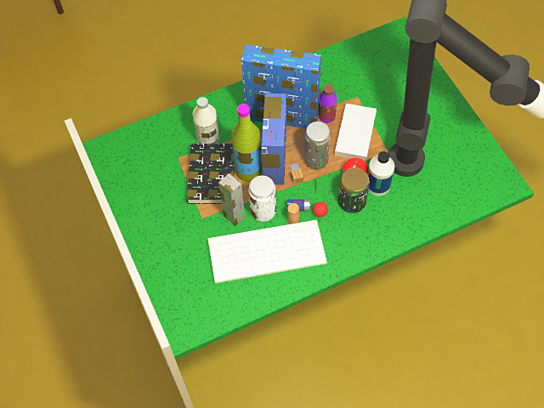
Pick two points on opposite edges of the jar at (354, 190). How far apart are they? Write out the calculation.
Real span ≈ 7.6 cm
Endpoints: (339, 188), (367, 192)
Apparent span = sqrt((367 - 339)^2 + (192 - 188)^2) = 28 px
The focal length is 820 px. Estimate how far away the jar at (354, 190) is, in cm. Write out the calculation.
Distance = focal length * real span / apparent span = 820 * 7.6 / 28 = 222.6 cm
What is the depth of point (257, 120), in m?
2.418
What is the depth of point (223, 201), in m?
2.187
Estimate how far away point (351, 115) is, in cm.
239.7
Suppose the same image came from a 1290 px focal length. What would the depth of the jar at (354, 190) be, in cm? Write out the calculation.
Distance = focal length * real span / apparent span = 1290 * 7.6 / 28 = 350.1 cm
